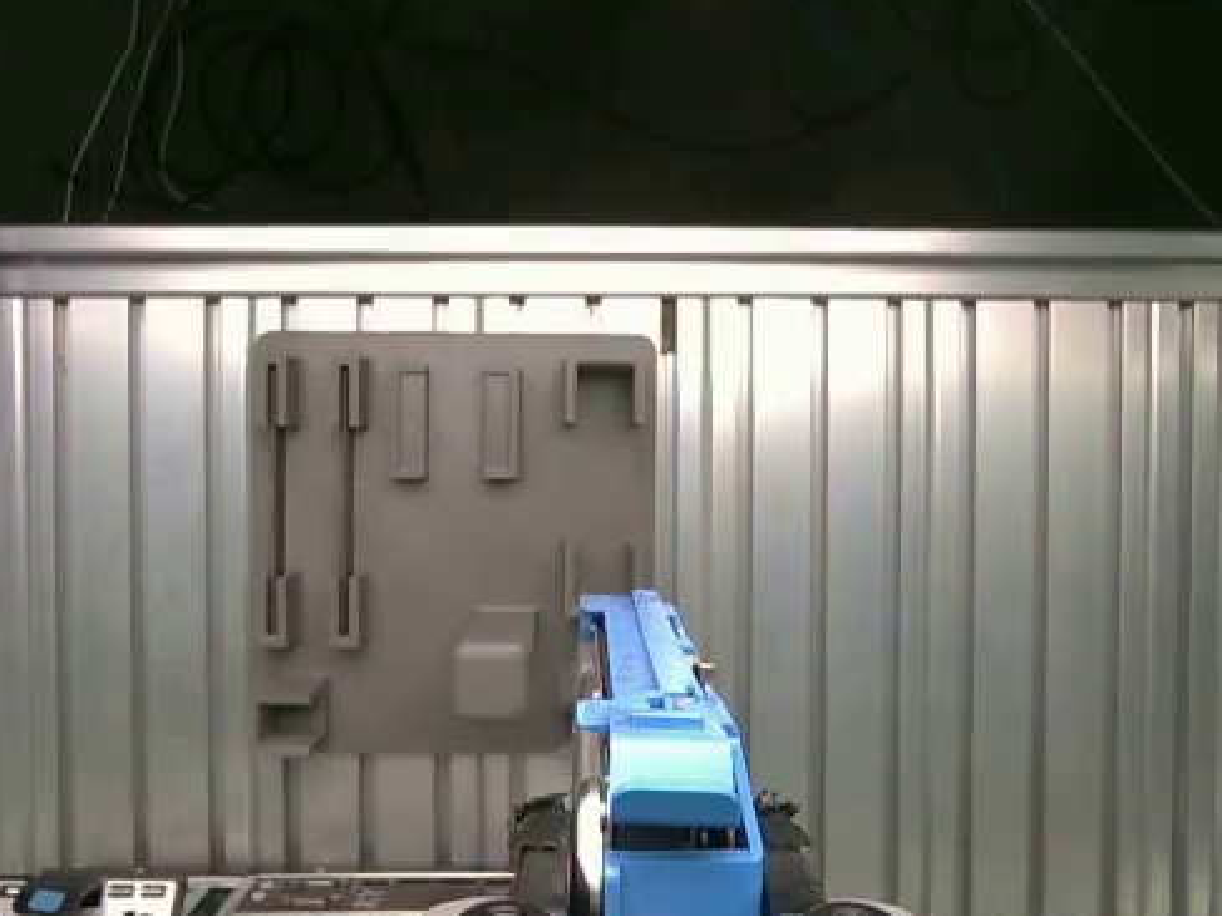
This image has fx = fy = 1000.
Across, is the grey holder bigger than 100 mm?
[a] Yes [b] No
a
